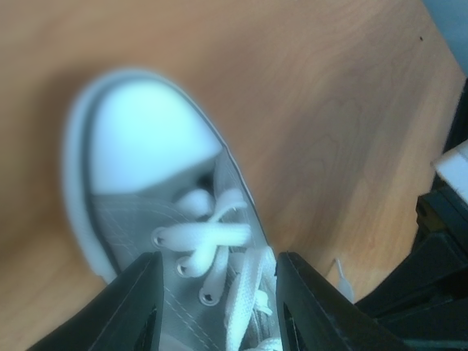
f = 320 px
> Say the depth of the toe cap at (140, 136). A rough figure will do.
14 cm.
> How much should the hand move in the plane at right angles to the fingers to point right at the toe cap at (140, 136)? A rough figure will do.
Left by 4 cm, up by 2 cm.
